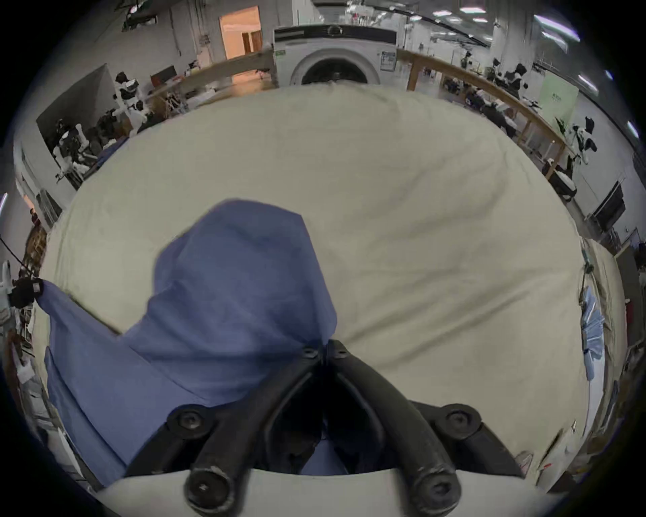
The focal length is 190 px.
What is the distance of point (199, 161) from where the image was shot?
0.250 m

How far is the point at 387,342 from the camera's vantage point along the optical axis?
117 mm

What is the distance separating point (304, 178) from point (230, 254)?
0.113 meters

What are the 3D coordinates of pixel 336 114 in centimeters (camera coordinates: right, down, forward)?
(2.6, -26.3, 28.5)

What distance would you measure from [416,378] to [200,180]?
0.325 m

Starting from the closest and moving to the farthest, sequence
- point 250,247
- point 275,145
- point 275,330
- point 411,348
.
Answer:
point 411,348
point 275,330
point 250,247
point 275,145

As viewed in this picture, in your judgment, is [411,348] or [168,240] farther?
[168,240]

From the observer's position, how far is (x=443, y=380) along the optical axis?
0.328ft

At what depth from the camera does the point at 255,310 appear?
16.3 cm

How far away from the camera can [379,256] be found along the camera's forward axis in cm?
14.7

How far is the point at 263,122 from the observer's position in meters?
0.298

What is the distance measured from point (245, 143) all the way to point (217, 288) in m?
0.233

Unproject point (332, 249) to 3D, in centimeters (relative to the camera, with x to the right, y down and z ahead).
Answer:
(0.8, -0.7, 15.3)

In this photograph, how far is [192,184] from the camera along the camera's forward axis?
0.218 metres

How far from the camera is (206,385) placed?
0.459 feet

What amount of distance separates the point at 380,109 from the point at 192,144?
0.399 metres

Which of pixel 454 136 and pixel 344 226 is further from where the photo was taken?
pixel 454 136

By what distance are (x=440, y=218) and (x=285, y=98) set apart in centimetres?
48.7

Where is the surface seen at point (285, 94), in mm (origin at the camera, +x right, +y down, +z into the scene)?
(-108, -479, 415)

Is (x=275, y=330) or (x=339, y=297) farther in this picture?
(x=275, y=330)

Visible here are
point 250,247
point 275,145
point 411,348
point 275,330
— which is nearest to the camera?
point 411,348

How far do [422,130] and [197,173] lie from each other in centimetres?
37.3

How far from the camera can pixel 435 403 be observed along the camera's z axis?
93mm
